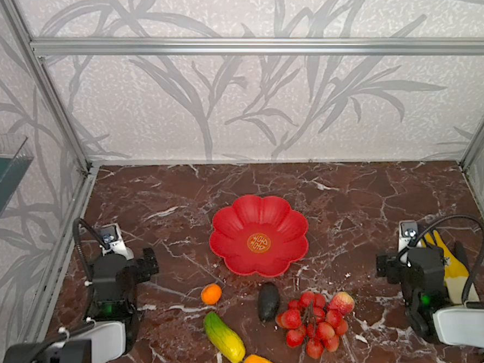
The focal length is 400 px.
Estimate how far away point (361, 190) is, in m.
1.181
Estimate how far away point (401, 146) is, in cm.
125.0
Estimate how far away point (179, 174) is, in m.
1.222
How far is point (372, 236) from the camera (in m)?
1.075
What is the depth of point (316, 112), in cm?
114.7
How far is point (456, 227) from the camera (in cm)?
109.5
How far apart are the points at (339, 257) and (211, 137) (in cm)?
51.7
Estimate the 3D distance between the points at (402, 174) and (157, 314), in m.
0.808
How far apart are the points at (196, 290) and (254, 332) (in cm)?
17.2
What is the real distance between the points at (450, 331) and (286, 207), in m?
0.514
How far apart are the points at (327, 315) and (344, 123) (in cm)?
57.8
